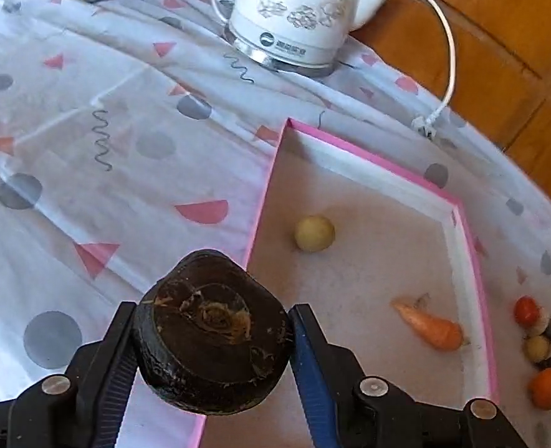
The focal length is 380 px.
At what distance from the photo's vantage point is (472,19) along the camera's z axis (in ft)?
1.425

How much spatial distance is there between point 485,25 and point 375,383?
544mm

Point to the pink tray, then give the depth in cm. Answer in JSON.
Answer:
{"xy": [383, 255], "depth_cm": 29.1}

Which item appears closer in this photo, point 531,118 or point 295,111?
point 295,111

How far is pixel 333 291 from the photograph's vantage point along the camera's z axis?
0.249 metres

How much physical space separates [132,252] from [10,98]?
18.4 centimetres

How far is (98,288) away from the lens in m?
0.189

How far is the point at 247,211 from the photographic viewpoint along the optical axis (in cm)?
26.8

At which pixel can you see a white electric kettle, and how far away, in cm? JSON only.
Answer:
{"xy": [294, 0], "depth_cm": 37.4}

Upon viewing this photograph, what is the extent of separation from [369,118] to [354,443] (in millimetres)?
378

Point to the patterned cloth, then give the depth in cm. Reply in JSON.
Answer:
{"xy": [16, 125], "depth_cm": 23.4}

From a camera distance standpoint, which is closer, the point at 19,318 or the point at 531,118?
the point at 19,318

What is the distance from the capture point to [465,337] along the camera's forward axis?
0.860 ft

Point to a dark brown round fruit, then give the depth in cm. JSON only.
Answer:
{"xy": [214, 344], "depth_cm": 9.7}

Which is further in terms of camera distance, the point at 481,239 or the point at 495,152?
the point at 495,152

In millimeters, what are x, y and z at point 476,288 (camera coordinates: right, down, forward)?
(162, 52, 274)

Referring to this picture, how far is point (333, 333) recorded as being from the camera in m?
0.229

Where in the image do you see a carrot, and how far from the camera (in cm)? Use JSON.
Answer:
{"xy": [431, 326], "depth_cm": 24.7}

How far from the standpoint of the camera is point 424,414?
0.075 metres

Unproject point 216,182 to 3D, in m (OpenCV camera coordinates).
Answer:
(-0.043, -0.030, 0.276)

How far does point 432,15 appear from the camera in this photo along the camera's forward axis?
456mm

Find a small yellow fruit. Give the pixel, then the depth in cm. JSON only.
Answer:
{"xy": [315, 234], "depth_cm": 24.8}

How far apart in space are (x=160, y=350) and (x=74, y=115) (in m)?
0.245
